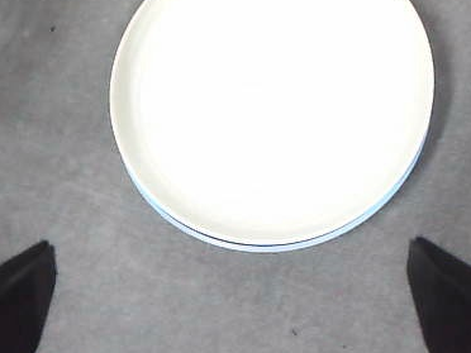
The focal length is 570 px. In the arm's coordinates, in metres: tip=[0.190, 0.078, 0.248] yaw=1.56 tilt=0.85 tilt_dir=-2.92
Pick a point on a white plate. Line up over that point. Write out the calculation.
White plate: at (270, 90)
Spot straight below the gripper: (330, 345)
Offset right in the picture ≈ -0.028 m
Offset up in the picture ≈ 0.160 m
Picture right, in the arm's axes = (cos(yaw), sin(yaw)) = (cos(1.56), sin(1.56)) = (0.011, 1.000)
Picture up, in the arm's axes = (-sin(yaw), cos(yaw)) = (-1.000, 0.011)
Move = offset right × picture right + offset up × picture up = -0.028 × (0.011, 1.000) + 0.160 × (-1.000, 0.011) = (-0.160, -0.026) m
Target = tip + move = (0.190, 0.078) + (-0.160, -0.026) = (0.030, 0.052) m
Distance to move = √((-0.160)² + (-0.026)²) = 0.162 m
Lined up to begin with (within 0.02 m)? 0.162 ≥ 0.02, so no
